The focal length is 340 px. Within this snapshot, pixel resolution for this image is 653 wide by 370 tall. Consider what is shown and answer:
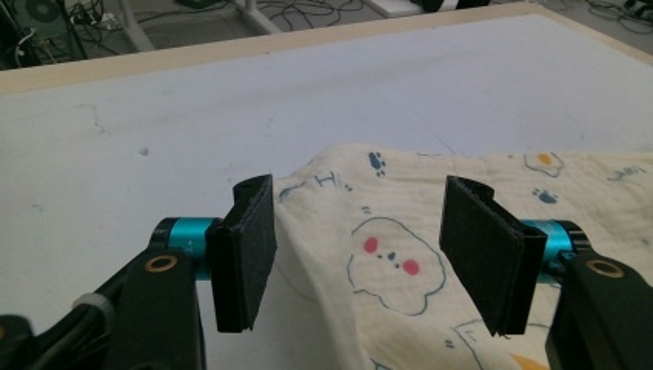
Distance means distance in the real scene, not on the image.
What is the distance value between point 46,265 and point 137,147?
0.083 meters

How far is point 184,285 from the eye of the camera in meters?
0.060

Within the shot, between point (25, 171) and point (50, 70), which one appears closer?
point (25, 171)

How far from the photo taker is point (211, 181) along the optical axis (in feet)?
0.645

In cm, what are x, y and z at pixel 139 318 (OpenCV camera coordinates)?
(-3.0, 2.1, 5.3)

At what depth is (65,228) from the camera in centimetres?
16.6

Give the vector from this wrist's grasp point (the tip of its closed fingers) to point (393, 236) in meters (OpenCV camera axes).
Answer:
(0.027, 0.021, 0.069)

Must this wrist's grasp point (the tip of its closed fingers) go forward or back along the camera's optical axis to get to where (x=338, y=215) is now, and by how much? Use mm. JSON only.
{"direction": "forward", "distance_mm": 70}

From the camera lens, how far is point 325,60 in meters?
0.304

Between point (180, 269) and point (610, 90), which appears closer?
point (180, 269)

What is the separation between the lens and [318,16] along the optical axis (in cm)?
195.8

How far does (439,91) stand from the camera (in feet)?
0.948

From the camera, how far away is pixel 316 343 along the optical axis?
0.142 meters

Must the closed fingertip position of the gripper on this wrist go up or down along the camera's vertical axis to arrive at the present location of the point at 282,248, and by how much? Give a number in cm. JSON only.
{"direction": "down", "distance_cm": 2.5}

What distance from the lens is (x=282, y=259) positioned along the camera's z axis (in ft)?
0.548

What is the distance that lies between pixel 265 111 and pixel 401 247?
0.455 ft

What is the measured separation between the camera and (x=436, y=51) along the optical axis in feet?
1.122

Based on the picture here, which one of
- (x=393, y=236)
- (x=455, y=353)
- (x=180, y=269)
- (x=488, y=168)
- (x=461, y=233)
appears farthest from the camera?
(x=488, y=168)

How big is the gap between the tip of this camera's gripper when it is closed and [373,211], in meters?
0.082

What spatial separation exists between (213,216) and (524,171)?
206 millimetres

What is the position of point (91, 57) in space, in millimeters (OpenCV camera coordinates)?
(-1001, -541, 1411)

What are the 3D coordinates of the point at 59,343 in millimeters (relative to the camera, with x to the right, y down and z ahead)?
(-45, 26, 56)

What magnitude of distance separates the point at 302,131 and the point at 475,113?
0.475 feet

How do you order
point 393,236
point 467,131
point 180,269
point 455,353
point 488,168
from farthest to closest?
1. point 467,131
2. point 488,168
3. point 393,236
4. point 455,353
5. point 180,269

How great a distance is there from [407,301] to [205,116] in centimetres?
17.9

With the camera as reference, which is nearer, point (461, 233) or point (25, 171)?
point (461, 233)

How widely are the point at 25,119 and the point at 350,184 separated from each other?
215mm
